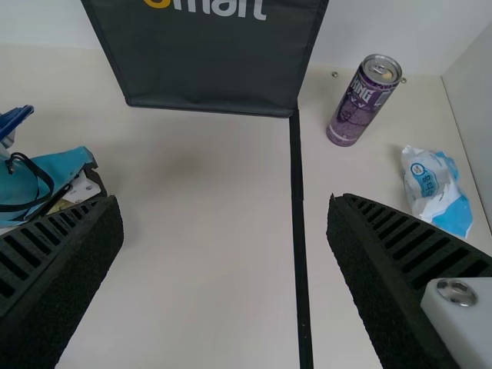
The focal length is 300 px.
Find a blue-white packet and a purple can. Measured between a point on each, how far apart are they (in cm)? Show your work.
Blue-white packet: pixel (436, 199), depth ≈ 43.0 cm
Purple can: pixel (378, 76), depth ≈ 39.7 cm
Gap across the image ≈ 19.2 cm
Depth gap = 43.0 - 39.7 = 3.3 cm
Total distance = √(gap across the image² + depth gap²) = √(19.2² + 3.3²) = 19.5 cm
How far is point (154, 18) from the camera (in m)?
0.38
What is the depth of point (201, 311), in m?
0.40
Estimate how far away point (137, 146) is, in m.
0.49
